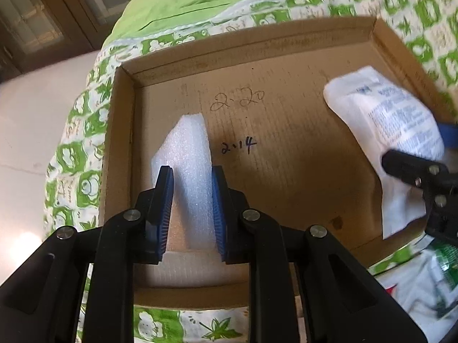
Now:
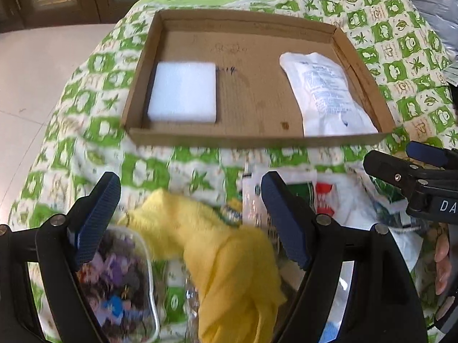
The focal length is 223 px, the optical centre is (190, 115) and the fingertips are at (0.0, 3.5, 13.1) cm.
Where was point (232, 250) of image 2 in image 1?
out of view
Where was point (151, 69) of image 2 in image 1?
[129, 161]
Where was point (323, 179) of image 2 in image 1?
[385, 285]
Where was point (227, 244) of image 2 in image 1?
out of view
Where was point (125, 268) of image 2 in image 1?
out of view
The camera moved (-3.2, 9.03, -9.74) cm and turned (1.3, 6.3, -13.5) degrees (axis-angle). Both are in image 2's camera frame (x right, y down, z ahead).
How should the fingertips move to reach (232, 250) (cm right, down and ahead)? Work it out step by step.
Same point in image 1: out of view, so can't triangulate
Estimated depth ≈ 11.2 cm
Right of the camera ≈ 2.5 cm
Down from the camera ≈ 7.9 cm
Offset = (right, down, depth) − fingertips = (2.5, 7.9, 11.2) − (0.0, 3.5, 13.1) = (2.5, 4.4, -1.9) cm
Is that point where the fingertips would close? no
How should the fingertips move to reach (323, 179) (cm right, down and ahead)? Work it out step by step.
Same point in image 1: (385, 285)
Lens distortion: too large to triangulate
Estimated depth ≈ 18.1 cm
Right of the camera ≈ 12.9 cm
Down from the camera ≈ 6.3 cm
Offset = (right, down, depth) − fingertips = (12.9, 6.3, 18.1) − (0.0, 3.5, 13.1) = (12.9, 2.8, 5.0) cm
Is that point where the fingertips would close? no
